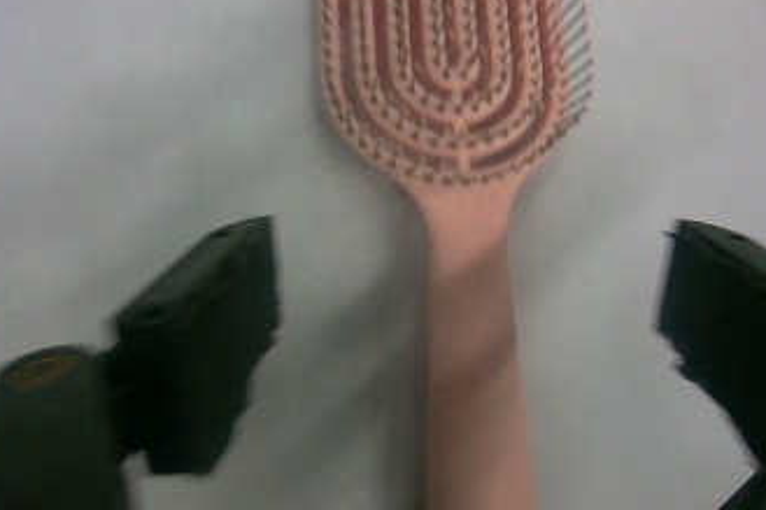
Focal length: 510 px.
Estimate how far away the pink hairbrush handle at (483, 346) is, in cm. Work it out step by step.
Real size ≈ 2.2 cm
Endpoints: (429, 348), (515, 345)
Apparent size = √((515 - 429)² + (348 - 345)²) = 86 px
Depth = focal length · real size / apparent size = 510 · 2.2 / 86 = 13.0 cm
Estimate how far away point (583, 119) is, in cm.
15.8
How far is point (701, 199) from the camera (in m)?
0.162
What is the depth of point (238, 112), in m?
0.145
